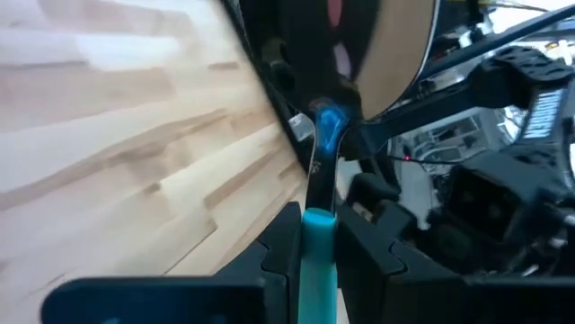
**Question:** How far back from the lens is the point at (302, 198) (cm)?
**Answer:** Approx. 57.7 cm.

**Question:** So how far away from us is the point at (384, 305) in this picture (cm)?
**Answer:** Approx. 6.0 cm.

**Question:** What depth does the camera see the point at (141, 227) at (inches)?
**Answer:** Approx. 11.8 in.

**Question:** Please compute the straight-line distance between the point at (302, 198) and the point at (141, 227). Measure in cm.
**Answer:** Approx. 33.0 cm.

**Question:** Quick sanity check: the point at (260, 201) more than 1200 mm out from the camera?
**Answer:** No.

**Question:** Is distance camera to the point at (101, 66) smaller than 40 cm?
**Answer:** Yes.

